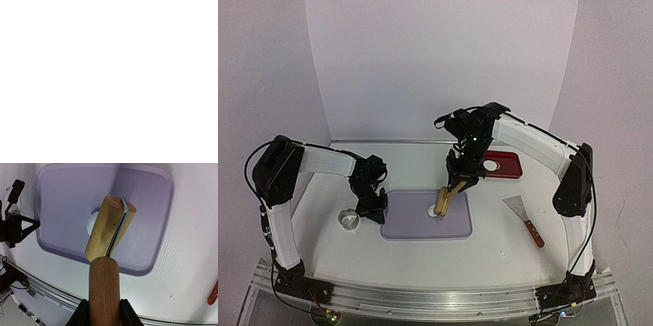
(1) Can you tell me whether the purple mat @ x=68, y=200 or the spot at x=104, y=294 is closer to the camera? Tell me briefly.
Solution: The spot at x=104, y=294 is nearer the lens.
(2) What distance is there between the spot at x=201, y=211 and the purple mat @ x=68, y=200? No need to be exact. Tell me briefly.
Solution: I get 27 cm.
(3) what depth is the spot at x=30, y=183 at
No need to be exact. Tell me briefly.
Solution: Around 24 cm.
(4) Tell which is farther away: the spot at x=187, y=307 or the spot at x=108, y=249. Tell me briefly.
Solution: Farther: the spot at x=187, y=307
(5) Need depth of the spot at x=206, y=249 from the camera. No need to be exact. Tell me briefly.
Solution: About 19 cm from the camera.
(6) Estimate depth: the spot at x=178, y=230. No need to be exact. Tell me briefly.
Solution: 20 cm from the camera.
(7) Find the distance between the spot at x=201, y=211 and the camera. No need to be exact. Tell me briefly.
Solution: Roughly 17 cm.
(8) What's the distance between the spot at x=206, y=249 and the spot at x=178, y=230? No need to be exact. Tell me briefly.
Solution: roughly 9 cm
